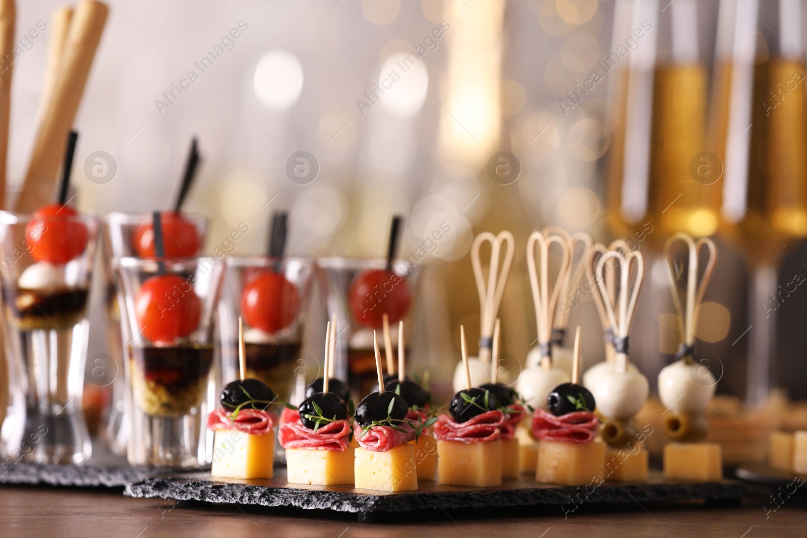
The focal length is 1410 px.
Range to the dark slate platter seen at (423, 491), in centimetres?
It's roughly 52.2 centimetres from the lens.

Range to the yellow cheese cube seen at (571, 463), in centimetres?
It's roughly 56.2 centimetres from the lens.

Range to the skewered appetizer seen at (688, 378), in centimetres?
It's roughly 59.5 centimetres from the lens.

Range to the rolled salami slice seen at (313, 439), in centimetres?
It's roughly 53.8 centimetres from the lens.

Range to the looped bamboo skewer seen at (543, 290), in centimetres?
It's roughly 59.7 centimetres from the lens.

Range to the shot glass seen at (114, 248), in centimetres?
It's roughly 67.5 centimetres from the lens.

